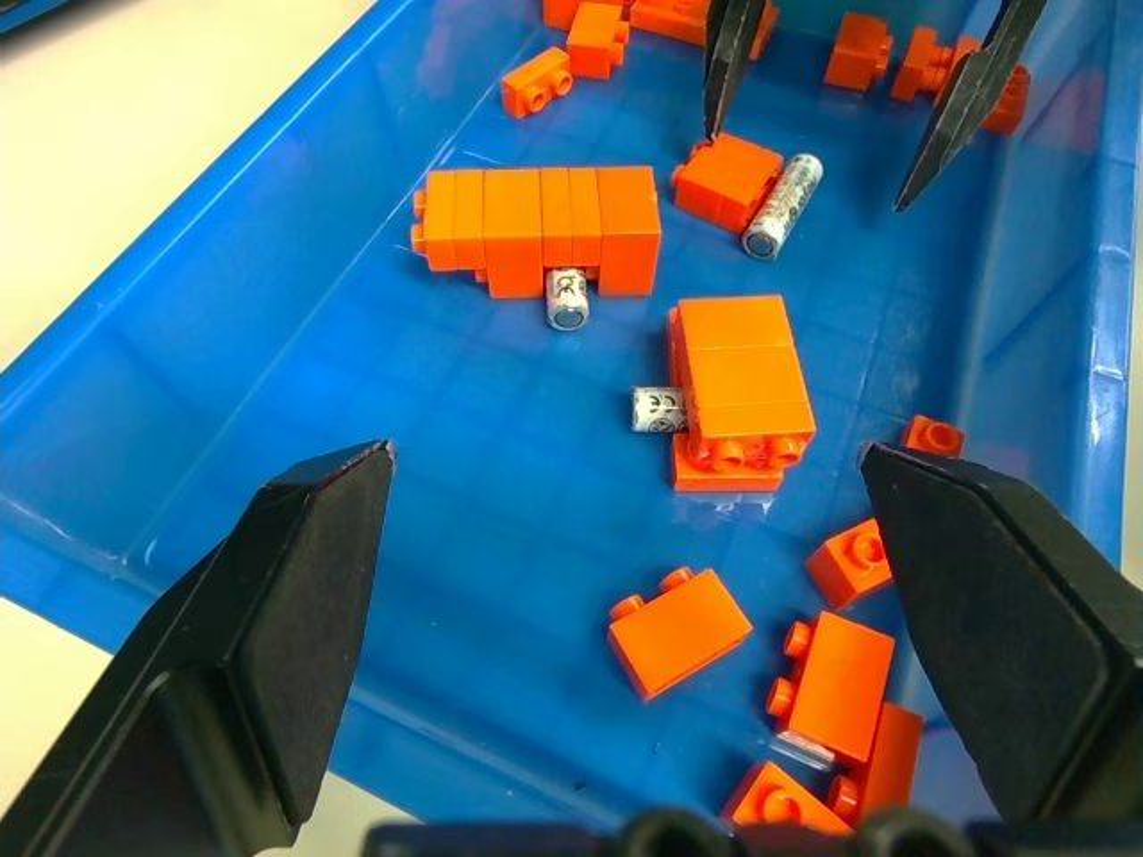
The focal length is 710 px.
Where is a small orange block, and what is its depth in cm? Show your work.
Position in the image: (847, 566)
Opposite edges: (837, 536), (865, 593)
Apparent span = sqrt((865 - 837)**2 + (593 - 536)**2) = 64 px
Actual span ~ 1.5 cm
Depth = focal length * actual span / apparent span = 710 * 1.5 / 64 = 16.6 cm
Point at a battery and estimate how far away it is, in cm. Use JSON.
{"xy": [779, 213], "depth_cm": 23.1}
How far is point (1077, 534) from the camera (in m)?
0.069
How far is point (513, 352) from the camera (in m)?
0.220
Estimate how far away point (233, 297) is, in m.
0.192
